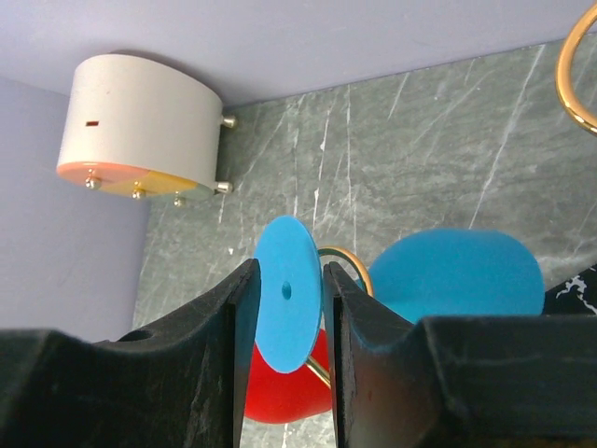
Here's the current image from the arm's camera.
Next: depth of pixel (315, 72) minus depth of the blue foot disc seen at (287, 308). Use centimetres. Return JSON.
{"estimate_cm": 35.5}
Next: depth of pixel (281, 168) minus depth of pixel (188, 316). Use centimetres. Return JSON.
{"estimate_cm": 51.1}
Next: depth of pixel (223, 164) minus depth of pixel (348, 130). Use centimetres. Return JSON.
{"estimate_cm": 17.9}
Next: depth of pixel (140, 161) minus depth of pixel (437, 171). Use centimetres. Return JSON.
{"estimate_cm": 8.3}
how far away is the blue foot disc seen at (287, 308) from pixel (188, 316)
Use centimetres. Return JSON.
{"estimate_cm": 8.5}
